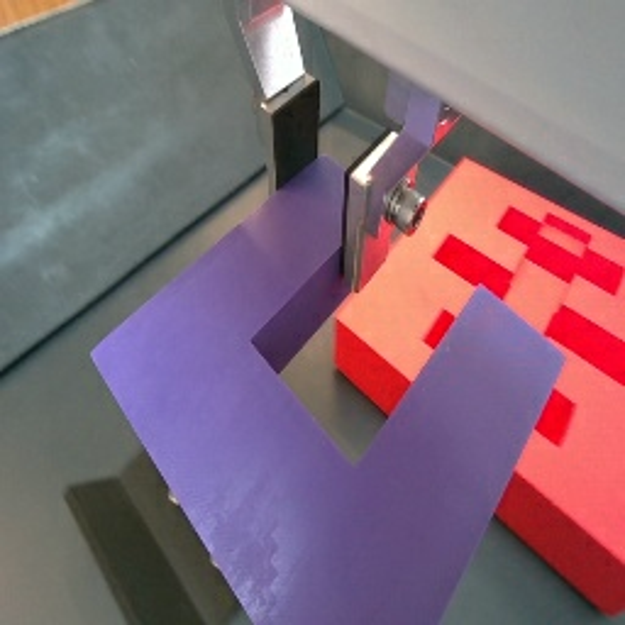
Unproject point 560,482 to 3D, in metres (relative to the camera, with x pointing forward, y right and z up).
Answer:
(0.238, 0.161, -0.081)

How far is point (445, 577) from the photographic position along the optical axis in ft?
0.292

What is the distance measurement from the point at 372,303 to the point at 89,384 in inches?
10.18

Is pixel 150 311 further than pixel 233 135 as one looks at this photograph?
No

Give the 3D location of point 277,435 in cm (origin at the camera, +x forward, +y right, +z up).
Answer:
(10.4, -0.8, -2.5)

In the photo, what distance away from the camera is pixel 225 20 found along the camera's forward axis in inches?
19.33

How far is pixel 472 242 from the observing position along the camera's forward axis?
1.151 ft

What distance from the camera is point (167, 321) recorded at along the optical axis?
0.395 ft

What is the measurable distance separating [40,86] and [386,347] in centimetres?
39.0

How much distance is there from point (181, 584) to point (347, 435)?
0.146m

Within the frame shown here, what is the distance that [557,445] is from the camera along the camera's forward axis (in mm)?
262

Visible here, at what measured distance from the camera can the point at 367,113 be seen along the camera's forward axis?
1.840 feet

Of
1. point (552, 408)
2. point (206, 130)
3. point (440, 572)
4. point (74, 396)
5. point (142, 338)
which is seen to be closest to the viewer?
point (440, 572)

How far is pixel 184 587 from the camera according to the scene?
254mm

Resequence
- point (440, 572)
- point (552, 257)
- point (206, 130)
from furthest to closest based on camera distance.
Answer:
point (206, 130) → point (552, 257) → point (440, 572)

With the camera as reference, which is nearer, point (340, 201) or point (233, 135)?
point (340, 201)

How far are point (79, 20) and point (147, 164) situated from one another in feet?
0.425

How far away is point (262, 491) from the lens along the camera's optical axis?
0.098 meters

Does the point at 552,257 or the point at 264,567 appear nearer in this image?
the point at 264,567

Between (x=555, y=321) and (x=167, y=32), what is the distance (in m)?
0.475

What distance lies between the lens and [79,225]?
384mm

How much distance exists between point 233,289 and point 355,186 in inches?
1.83

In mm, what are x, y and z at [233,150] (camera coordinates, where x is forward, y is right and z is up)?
(478, -91, 153)
